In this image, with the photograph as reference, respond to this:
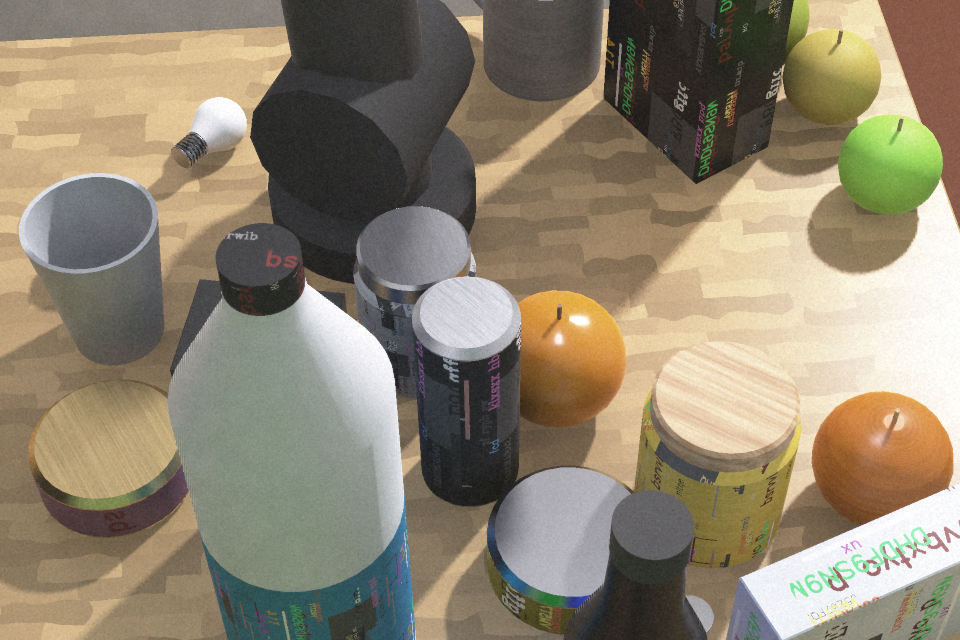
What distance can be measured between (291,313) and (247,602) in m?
0.160

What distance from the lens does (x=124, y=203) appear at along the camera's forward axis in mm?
910

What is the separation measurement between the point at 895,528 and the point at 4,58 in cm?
68.4

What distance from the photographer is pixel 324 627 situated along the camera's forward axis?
2.240 ft

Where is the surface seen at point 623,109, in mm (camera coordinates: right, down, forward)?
(94, -138, 1057)

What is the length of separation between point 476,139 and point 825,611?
43.4 centimetres

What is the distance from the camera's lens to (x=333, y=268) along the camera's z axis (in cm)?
96.0

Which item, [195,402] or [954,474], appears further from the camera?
[954,474]

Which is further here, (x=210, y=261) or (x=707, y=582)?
(x=210, y=261)

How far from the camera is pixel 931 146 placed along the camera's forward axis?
969mm

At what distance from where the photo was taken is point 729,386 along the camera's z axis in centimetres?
79.1

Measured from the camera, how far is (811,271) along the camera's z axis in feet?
3.196

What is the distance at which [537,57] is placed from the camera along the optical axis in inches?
41.11

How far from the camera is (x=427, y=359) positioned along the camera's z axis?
77.9 centimetres

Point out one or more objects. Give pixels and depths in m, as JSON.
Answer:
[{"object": "jar", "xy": [722, 446], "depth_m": 0.768}, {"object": "bulb", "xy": [211, 131], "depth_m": 1.020}]

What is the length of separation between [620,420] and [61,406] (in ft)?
1.004

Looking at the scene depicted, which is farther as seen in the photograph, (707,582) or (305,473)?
(707,582)

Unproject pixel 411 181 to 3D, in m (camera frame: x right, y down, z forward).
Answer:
(-0.039, -0.078, 0.911)
